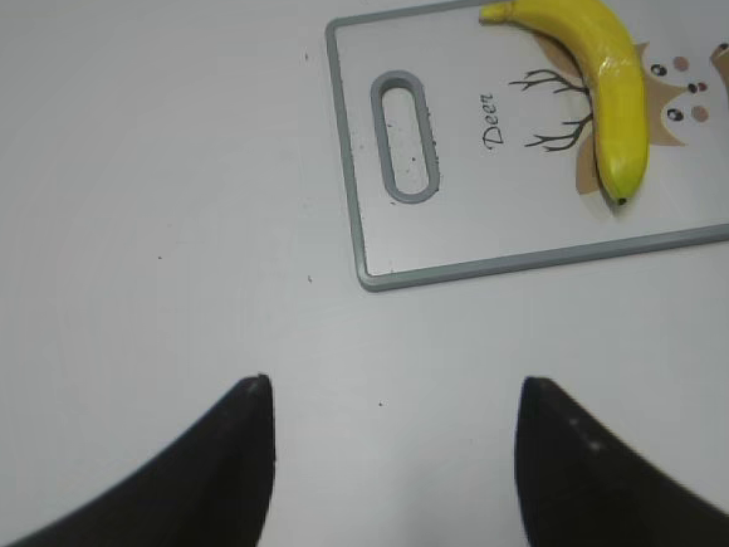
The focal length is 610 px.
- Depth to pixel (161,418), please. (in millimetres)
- The depth is 413 millimetres.
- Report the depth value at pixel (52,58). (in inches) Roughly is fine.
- Maybe 21 inches.
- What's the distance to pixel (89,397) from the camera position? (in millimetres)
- 422 millimetres from the camera.
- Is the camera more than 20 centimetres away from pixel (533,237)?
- yes
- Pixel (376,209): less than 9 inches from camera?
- no
